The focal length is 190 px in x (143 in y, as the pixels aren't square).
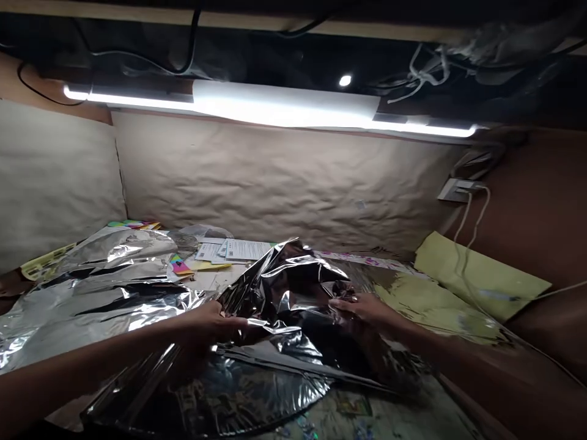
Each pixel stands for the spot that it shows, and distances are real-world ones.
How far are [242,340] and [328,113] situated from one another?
0.604m

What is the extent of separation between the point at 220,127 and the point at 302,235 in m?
0.560

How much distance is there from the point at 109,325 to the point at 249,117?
622 mm

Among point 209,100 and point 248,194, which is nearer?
point 209,100

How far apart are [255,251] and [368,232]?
0.438 metres

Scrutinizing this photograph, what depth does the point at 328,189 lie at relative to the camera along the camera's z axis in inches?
26.98

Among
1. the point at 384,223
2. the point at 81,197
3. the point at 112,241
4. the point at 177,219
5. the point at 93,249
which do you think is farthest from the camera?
the point at 384,223

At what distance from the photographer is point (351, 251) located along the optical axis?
33.18 inches

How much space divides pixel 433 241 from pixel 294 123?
0.721 meters

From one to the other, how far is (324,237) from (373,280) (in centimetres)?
23.9

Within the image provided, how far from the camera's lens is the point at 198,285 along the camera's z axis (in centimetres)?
46.7

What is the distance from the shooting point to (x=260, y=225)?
724 millimetres

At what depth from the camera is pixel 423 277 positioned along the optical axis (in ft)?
2.643

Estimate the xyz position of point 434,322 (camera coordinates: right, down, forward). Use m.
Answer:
(0.378, 0.376, 0.617)

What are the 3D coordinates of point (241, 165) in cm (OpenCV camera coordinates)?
(-16.7, -23.4, 59.4)

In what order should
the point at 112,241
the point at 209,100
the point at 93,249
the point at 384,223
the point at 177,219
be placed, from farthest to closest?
the point at 384,223
the point at 177,219
the point at 112,241
the point at 93,249
the point at 209,100

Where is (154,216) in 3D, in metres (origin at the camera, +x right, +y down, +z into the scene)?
(-0.546, -0.018, 0.663)

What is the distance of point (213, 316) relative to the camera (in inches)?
12.11

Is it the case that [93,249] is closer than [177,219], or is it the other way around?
[93,249]

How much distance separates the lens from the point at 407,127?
1.449 ft

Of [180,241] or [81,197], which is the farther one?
[180,241]

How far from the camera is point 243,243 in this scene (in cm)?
70.0

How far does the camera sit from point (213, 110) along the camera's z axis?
0.372 meters
